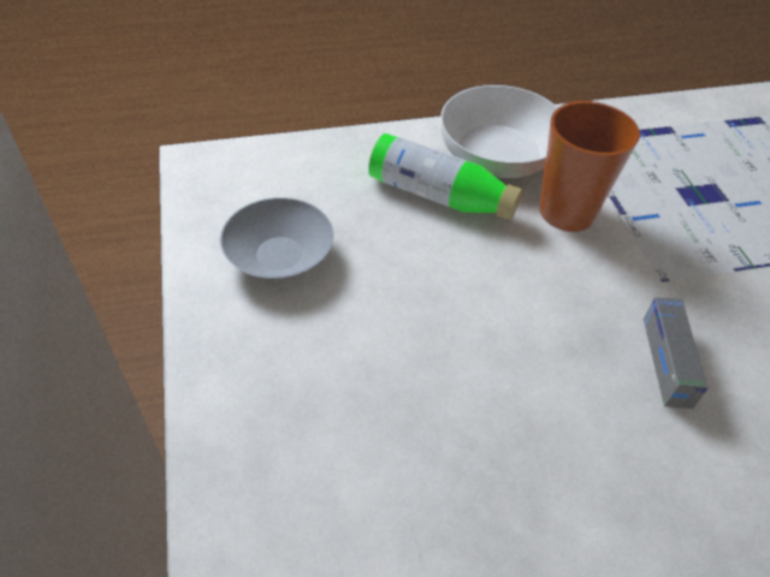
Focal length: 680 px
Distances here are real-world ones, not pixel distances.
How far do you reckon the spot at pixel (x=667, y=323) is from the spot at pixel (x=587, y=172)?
14 centimetres
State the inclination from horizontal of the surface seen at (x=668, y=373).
89°
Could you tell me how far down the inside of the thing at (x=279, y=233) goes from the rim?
2 centimetres
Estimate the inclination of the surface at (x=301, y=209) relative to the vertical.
43°
